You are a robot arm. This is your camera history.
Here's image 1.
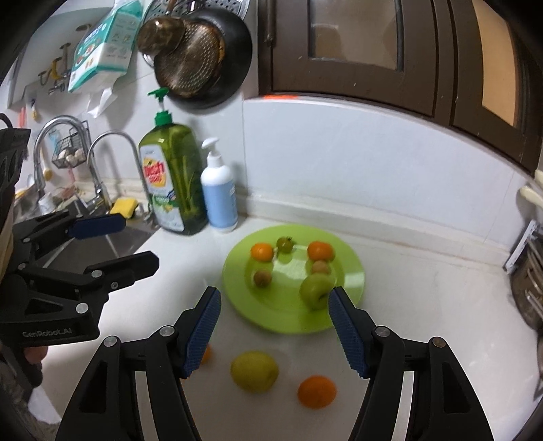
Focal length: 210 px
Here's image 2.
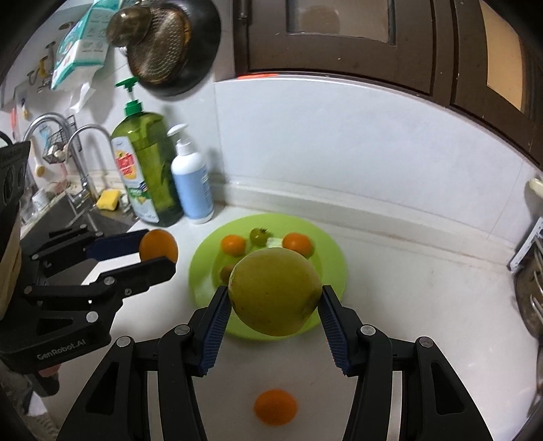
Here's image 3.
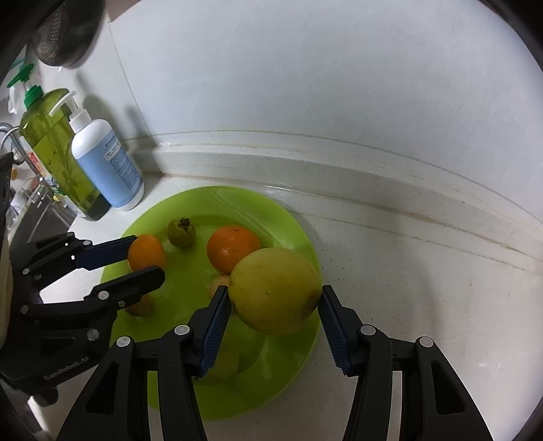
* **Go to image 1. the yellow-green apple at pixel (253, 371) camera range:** 17.6 cm
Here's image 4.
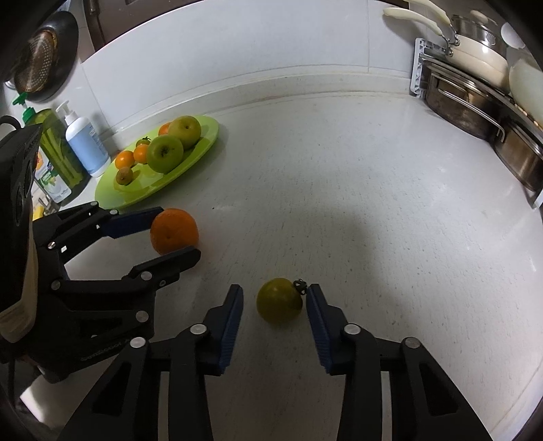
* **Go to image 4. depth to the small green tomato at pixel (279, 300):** 11.6 cm
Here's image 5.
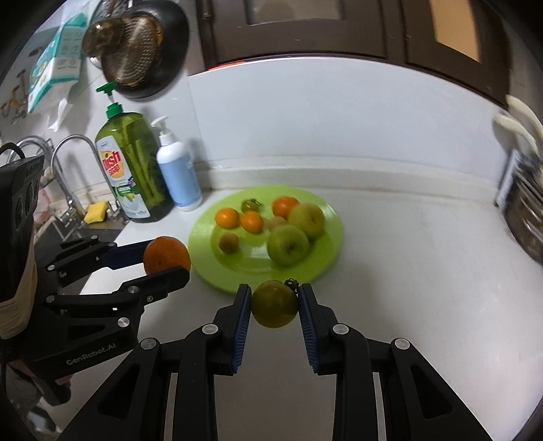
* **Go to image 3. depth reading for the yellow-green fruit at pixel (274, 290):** 9.5 cm
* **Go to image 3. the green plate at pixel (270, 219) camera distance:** 18.9 cm
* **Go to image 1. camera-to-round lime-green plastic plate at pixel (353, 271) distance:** 31.7 cm
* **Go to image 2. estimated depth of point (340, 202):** 35.4 cm
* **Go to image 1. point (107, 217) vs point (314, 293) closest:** point (107, 217)
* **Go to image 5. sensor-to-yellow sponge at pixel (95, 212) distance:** 44.2 cm
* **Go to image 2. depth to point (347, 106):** 25.3 cm
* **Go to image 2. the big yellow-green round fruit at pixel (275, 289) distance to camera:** 9.4 cm
